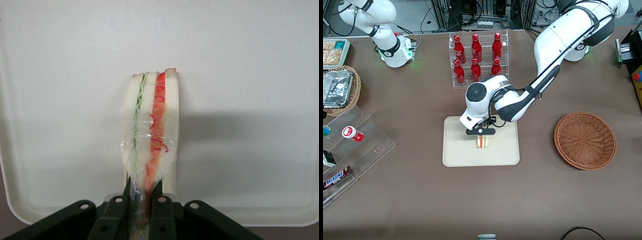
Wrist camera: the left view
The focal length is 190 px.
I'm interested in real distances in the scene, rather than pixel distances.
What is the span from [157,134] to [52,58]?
0.493ft

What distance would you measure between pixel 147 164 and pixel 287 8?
205 mm

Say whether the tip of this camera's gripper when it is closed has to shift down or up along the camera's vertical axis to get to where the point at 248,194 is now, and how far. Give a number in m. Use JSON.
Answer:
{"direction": "down", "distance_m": 0.035}

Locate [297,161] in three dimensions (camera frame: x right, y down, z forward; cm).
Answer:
(15.9, 4.5, 22.4)

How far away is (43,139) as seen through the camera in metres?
0.225

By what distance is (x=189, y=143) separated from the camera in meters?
0.221

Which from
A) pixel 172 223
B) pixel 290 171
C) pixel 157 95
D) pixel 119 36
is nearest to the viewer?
pixel 172 223

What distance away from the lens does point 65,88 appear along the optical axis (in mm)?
213

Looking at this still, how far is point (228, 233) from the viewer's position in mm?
88

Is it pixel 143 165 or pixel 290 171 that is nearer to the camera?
pixel 143 165

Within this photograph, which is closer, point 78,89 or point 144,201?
point 144,201

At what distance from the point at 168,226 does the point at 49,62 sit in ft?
0.674

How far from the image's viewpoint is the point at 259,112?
213 mm

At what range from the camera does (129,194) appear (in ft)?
0.416

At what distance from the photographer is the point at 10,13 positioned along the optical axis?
0.651 feet

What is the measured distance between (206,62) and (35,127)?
0.206 metres

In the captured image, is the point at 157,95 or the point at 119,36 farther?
the point at 119,36

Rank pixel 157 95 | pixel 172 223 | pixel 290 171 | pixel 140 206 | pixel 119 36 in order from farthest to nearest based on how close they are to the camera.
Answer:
pixel 290 171
pixel 119 36
pixel 157 95
pixel 140 206
pixel 172 223

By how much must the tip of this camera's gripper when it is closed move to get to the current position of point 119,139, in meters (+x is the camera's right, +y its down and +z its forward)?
(-0.036, -0.033, 0.059)

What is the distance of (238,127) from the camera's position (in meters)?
0.217

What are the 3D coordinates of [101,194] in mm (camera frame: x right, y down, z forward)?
(-72, 88, 237)

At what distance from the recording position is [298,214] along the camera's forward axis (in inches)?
9.25

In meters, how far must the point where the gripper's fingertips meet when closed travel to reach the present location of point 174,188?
0.058

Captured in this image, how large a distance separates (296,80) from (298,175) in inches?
4.37

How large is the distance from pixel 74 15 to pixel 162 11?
0.298 feet

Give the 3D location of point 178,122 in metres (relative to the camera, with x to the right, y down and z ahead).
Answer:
(0.014, 0.000, 0.153)

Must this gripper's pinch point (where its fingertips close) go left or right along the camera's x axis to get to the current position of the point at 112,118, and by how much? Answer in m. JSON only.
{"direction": "left", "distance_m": 0.043}
